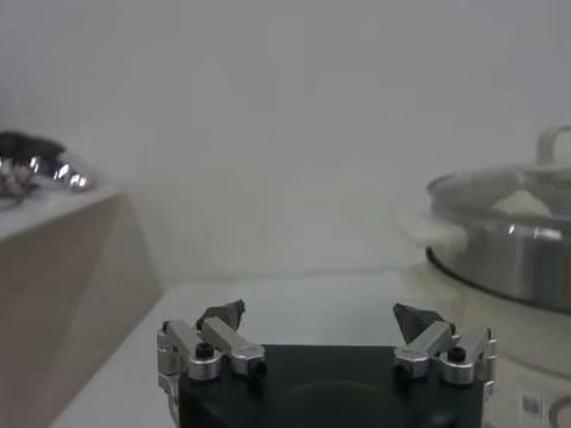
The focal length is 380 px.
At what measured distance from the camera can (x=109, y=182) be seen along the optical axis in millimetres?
767

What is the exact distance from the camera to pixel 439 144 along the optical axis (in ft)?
2.267

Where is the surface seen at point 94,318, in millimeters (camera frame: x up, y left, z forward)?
(-224, 410, 841)

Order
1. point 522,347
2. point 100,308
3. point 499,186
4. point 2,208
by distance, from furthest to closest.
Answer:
point 100,308 > point 2,208 > point 499,186 > point 522,347

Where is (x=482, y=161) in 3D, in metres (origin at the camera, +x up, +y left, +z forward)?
(0.098, -0.366, 0.690)

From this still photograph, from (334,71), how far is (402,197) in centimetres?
26.4

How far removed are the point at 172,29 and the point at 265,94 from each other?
0.199 m

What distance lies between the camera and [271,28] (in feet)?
2.208

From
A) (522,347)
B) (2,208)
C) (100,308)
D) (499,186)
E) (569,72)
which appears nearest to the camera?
(522,347)

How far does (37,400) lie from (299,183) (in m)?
0.794

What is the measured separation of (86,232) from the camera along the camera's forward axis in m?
0.796

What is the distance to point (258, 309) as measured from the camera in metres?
0.647

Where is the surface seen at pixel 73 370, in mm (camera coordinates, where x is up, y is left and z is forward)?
(-352, 475, 878)

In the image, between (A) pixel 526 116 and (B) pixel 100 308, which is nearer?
(A) pixel 526 116

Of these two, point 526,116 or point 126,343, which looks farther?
point 526,116

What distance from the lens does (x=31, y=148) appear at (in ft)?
2.260

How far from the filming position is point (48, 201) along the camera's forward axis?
0.624 meters

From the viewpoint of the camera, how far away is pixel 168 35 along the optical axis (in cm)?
69.3

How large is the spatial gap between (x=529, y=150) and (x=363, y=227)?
1.095 ft

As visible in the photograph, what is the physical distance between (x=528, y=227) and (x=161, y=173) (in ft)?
2.111

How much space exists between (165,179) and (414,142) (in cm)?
47.9

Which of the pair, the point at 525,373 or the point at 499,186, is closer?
the point at 525,373

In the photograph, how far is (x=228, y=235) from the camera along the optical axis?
770mm
